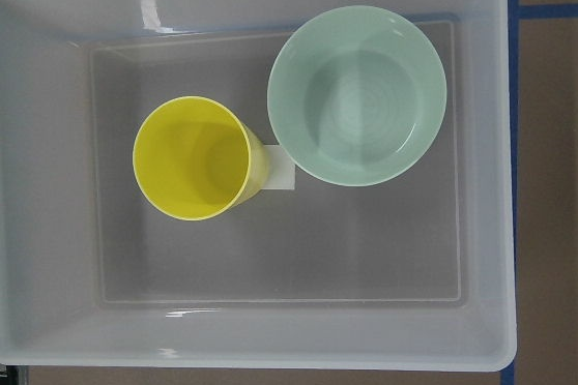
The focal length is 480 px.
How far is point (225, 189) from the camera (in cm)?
37.8
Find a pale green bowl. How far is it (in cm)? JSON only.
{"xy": [357, 87], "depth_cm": 36.2}
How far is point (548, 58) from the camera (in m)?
0.348
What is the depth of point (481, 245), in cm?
33.0
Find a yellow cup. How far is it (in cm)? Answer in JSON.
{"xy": [201, 164], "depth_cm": 36.8}
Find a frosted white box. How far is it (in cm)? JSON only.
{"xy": [387, 275], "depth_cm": 36.7}
